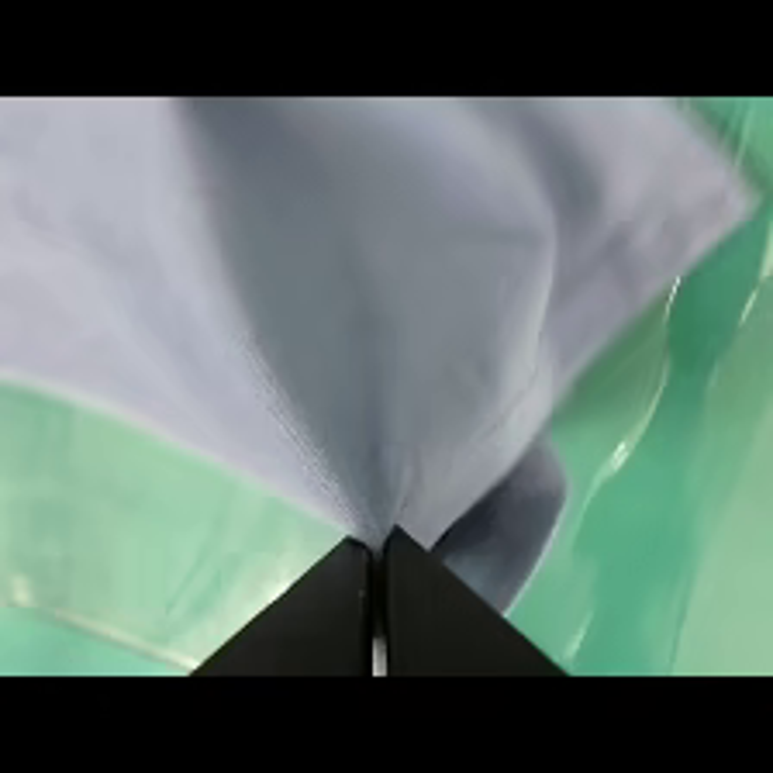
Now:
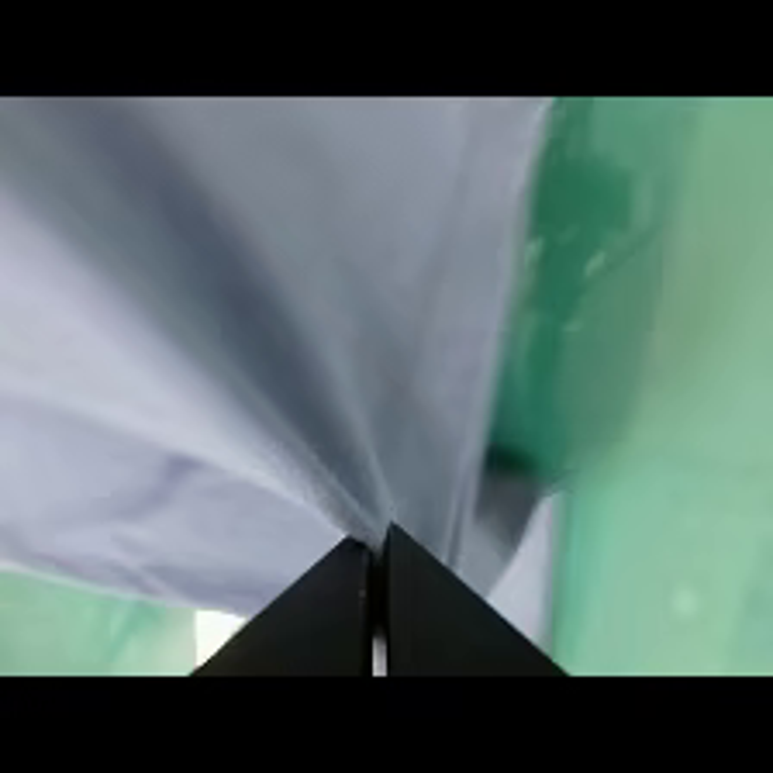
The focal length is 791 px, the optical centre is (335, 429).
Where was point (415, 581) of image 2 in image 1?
on the gripper
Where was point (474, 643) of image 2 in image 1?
on the gripper
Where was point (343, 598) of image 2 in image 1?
on the gripper
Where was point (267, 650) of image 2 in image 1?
on the gripper
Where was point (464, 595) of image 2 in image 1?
on the gripper
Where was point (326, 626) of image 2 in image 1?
on the gripper
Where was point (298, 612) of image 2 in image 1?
on the gripper
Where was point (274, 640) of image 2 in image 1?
on the gripper
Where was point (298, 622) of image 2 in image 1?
on the gripper
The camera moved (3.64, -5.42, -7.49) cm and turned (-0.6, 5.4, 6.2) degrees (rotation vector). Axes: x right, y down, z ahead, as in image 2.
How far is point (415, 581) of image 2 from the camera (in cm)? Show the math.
Same point in image 1: it moves with the camera, so can't triangulate
Depth ≈ 13.8 cm
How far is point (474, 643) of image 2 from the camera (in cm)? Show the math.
Same point in image 1: it moves with the camera, so can't triangulate
Depth ≈ 11.4 cm
